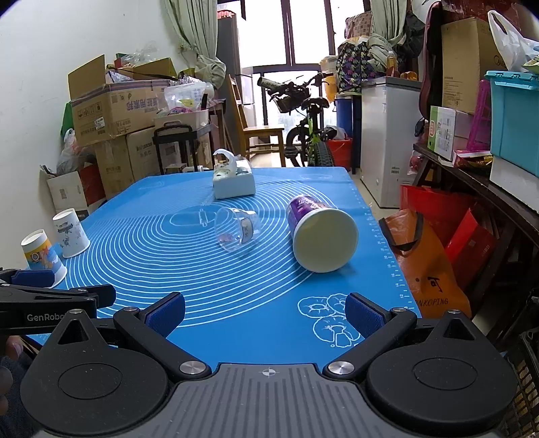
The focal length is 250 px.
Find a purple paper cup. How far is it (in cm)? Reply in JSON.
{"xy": [324, 233], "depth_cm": 28.1}
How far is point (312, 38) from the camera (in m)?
2.36
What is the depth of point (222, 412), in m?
0.04
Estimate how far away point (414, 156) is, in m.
1.16
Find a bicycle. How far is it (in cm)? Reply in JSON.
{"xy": [289, 96], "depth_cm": 143.1}
